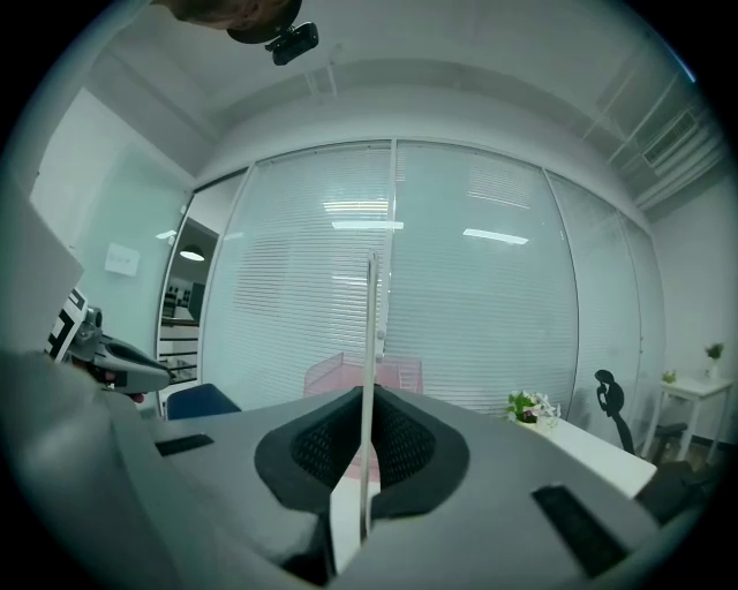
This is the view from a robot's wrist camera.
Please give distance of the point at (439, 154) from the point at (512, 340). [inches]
46.7 in
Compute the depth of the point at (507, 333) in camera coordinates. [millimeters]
662 mm
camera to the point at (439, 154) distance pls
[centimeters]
92.6 cm
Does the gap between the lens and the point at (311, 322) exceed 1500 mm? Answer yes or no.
No
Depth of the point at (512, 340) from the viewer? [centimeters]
65.3 cm
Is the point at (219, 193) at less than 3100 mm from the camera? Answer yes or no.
Yes
